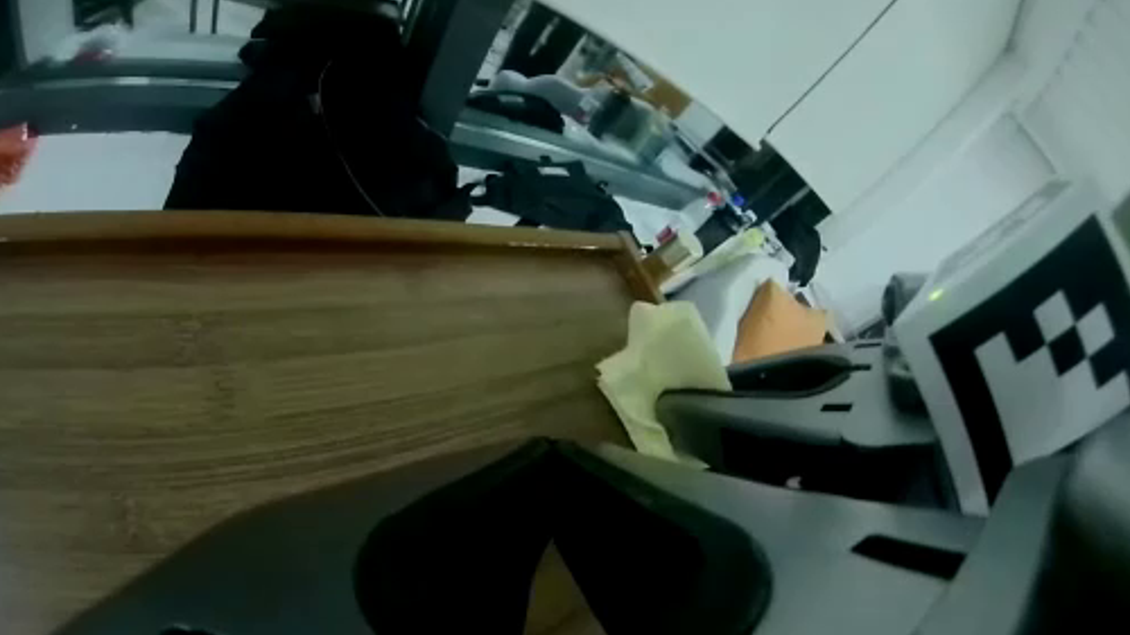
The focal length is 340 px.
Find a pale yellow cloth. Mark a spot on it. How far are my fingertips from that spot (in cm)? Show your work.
Where the fingertips would meet: pixel (566, 433), depth ≈ 11.0 cm
Pale yellow cloth: pixel (667, 353), depth ≈ 16.5 cm
Ahead = object depth − fingertip depth = 16.5 − 11.0 = 5.5 cm
Right of the fingertips ≈ 5.5 cm
Down from the fingertips ≈ -1.4 cm
Straight-line distance = √(ahead² + right² + down²) = √(5.5² + 5.5² + (-1.4)²) = 7.9 cm
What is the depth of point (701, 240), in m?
0.89
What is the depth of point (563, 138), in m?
0.94
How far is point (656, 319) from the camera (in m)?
0.17
